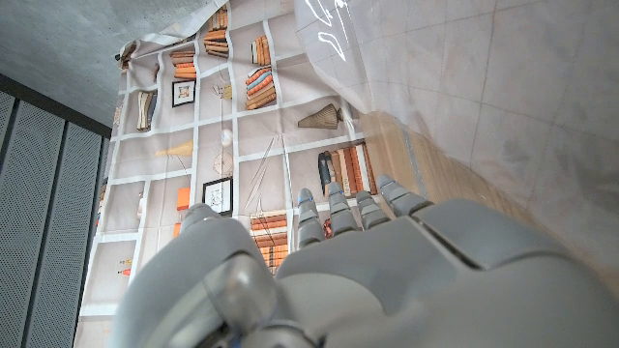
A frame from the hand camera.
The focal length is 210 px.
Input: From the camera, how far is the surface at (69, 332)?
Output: 107.2 cm
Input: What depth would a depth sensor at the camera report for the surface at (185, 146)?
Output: 71.1 cm
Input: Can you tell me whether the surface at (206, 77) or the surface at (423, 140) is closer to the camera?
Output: The surface at (423, 140)
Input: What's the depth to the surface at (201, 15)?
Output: 83.1 cm
